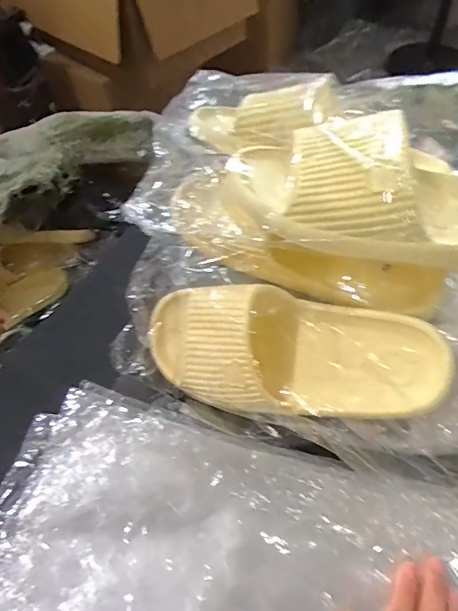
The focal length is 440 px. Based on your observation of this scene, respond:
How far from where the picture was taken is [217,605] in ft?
0.99

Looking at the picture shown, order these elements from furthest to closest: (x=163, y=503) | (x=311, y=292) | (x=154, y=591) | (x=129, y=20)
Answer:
(x=129, y=20) > (x=311, y=292) > (x=163, y=503) > (x=154, y=591)

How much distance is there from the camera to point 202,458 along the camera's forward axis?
1.182ft

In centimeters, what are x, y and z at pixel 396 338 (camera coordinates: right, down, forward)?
(13.1, 2.6, 34.3)

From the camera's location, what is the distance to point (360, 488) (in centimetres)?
34.4

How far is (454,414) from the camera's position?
1.093 feet

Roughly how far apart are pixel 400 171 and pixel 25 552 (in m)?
0.38

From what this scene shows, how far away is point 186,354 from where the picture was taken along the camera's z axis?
1.257ft

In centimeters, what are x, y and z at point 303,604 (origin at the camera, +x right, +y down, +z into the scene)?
(5.3, 21.2, 30.5)

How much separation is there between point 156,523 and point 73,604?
73 millimetres

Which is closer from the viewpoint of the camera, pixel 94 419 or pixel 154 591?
pixel 154 591

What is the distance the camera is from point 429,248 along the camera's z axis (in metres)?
0.32

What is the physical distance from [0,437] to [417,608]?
406 millimetres

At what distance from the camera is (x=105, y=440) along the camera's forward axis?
361 mm

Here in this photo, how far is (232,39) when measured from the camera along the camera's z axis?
2.09m

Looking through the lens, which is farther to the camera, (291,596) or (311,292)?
(311,292)

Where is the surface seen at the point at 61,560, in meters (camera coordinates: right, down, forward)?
(-0.121, 0.184, 0.315)

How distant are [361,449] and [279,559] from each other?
0.344ft

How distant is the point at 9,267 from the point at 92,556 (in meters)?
0.71

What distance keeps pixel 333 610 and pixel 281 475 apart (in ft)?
0.32

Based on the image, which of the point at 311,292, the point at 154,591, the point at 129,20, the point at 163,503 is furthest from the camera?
the point at 129,20

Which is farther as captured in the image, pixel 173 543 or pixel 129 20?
pixel 129 20

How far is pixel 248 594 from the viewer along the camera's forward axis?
30.8 cm
